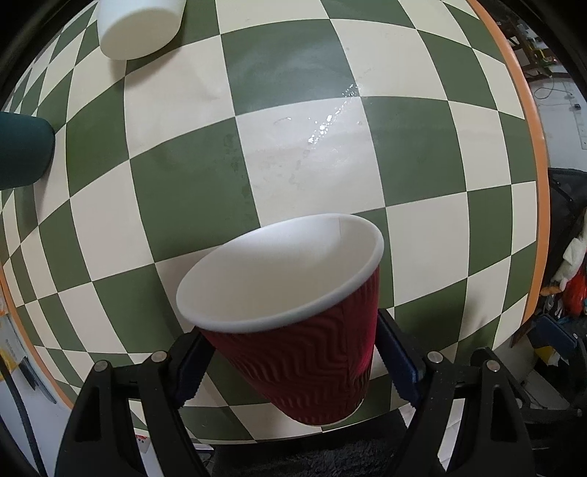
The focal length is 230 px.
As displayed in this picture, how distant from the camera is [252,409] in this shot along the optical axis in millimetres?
174

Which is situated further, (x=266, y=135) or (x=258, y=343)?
(x=266, y=135)

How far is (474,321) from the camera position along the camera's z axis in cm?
17.2

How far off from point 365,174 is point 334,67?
0.08m

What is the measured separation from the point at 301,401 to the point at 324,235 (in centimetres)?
9.1

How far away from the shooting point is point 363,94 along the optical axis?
0.382 ft

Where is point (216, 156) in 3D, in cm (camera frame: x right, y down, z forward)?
(-4.7, -5.5, 12.1)

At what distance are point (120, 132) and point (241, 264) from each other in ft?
0.44

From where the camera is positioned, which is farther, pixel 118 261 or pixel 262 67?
pixel 118 261

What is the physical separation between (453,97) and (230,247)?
0.685 feet

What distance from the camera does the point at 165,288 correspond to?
0.456ft

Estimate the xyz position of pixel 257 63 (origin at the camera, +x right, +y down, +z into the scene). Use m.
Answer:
(-0.024, -0.119, 0.106)

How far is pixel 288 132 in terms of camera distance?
0.12 m

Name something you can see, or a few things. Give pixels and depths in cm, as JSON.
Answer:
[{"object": "checkered table", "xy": [294, 92], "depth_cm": 11.4}, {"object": "red cup", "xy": [294, 330], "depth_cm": 6.2}]

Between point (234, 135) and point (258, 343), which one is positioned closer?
point (258, 343)

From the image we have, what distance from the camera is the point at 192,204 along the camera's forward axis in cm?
12.7

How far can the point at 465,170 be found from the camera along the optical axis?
0.13 metres

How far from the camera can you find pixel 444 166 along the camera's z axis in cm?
13.1
